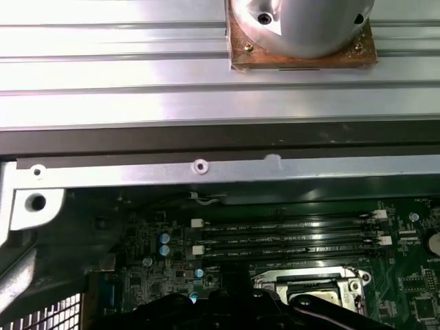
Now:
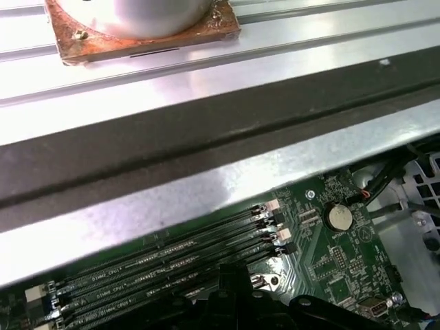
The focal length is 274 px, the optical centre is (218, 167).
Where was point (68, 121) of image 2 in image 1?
[225, 110]
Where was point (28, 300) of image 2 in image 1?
[192, 226]
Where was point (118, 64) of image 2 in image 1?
[269, 74]
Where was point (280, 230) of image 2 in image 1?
[383, 236]
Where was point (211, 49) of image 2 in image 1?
[346, 75]
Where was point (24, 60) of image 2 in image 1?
[204, 59]
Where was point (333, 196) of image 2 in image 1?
[436, 225]
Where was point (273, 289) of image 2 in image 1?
[364, 284]
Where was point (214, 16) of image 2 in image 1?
[357, 47]
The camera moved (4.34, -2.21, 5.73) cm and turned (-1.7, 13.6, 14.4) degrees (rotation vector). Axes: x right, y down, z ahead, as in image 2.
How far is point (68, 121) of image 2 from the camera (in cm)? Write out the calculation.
Same point in image 1: (225, 110)
Lens distortion: small
Without the rotation = (225, 110) rotated by (1.7, -13.6, -14.4) degrees = (143, 108)
Disparity in x = 143 - 68 = 75 px
Pixels from centre = 143 - 218 = -75 px
Depth = (focal length * move right - pixels from centre * move ahead) / disparity = (274 * 4.34 - (-75) * 5.73) / 75 = (1189.16 - (-429.75)) / 75 = 1618.91 / 75 = 21.6 cm
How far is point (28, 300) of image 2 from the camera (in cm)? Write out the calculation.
Same point in image 1: (192, 226)
Lens distortion: small
Without the rotation = (192, 226) rotated by (1.7, -13.6, -14.4) degrees = (140, 233)
Disparity in x = 140 - 28 = 112 px
Pixels from centre = 140 - 218 = -78 px
Depth = (focal length * move right - pixels from centre * move ahead) / disparity = (274 * 4.34 - (-78) * 5.73) / 112 = (1189.16 - (-446.94)) / 112 = 1636.1 / 112 = 14.6 cm
